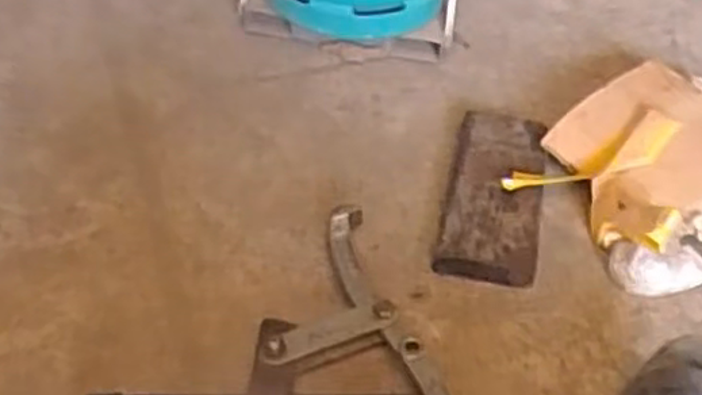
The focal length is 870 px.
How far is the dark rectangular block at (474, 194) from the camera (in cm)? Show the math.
Endpoints: (511, 114), (480, 282)
Physical span ~ 22.5 cm
Span in pixels = sqrt((511 - 480)**2 + (282 - 114)**2) = 171 px
Distance = focal length * physical span / span in pixels = 870 * 22.5 / 171 = 114.5 cm
